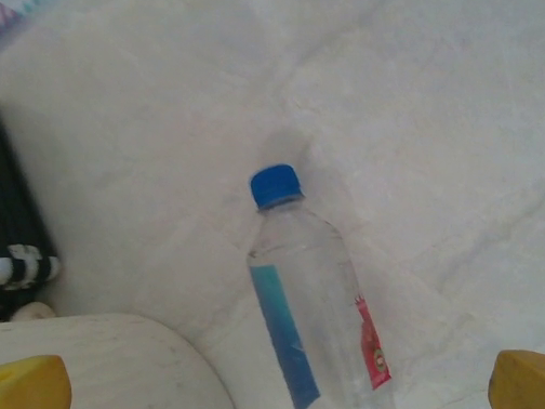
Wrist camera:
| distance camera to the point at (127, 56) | 36.2 cm. |
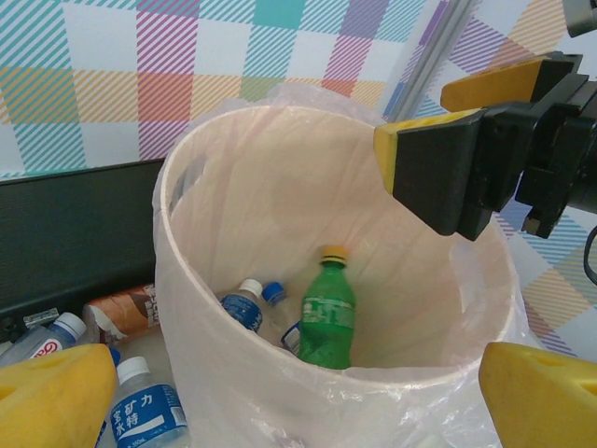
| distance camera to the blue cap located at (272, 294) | 51.1 cm. |
